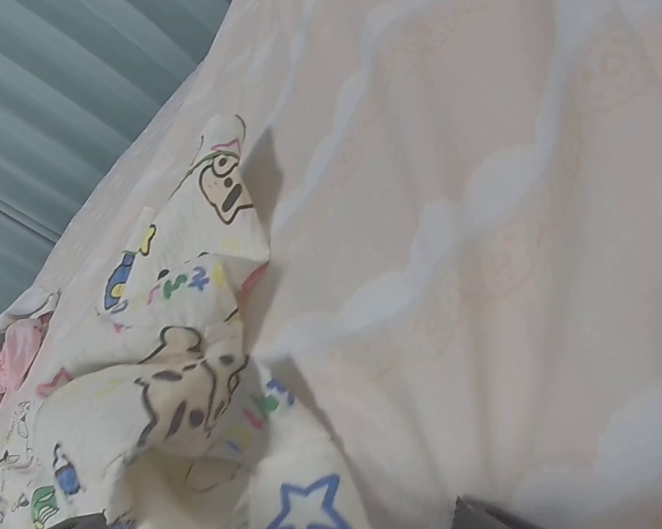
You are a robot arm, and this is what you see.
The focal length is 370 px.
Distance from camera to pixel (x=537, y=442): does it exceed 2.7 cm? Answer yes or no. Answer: Yes
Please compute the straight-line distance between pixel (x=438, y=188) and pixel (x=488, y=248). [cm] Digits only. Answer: 2.6
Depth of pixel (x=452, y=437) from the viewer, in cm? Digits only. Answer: 7.7
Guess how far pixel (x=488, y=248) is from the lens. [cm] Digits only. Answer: 9.5
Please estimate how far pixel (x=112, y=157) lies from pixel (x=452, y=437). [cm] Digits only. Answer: 159.4
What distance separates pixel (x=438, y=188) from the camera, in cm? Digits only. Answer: 11.2
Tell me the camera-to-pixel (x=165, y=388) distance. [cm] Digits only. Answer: 9.5
